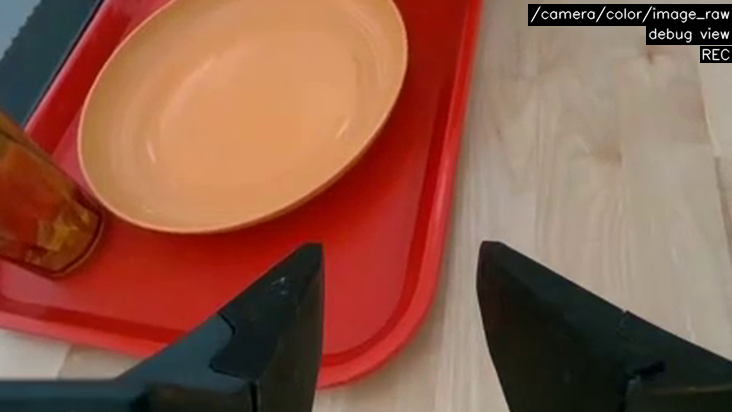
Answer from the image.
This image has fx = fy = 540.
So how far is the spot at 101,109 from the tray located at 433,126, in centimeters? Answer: 25.2
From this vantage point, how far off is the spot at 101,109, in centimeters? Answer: 40.6
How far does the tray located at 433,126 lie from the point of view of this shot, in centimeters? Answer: 36.2
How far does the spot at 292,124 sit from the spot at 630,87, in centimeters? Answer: 22.7
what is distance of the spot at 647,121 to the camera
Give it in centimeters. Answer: 32.7
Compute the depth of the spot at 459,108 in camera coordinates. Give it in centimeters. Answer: 33.9
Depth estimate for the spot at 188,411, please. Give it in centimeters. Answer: 4.3
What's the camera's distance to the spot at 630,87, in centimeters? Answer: 34.1
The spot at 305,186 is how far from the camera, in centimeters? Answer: 34.6
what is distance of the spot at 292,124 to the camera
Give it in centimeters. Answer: 39.3
